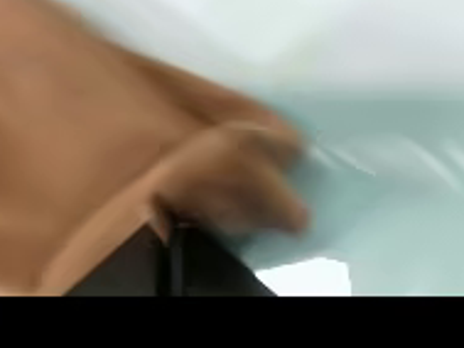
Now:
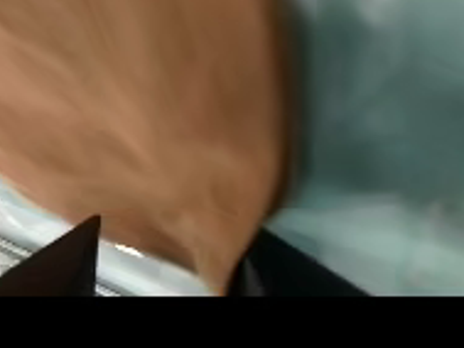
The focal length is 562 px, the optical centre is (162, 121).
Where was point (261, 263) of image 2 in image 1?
on the gripper
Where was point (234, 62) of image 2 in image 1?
out of view
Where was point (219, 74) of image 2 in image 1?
out of view
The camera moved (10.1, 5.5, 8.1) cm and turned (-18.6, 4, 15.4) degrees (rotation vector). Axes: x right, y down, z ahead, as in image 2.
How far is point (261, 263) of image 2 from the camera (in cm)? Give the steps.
Match in image 1: it moves with the camera, so can't triangulate
Depth by eye: about 16.1 cm
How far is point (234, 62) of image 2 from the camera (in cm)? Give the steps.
Match in image 1: out of view, so can't triangulate
Depth by eye: about 12.9 cm
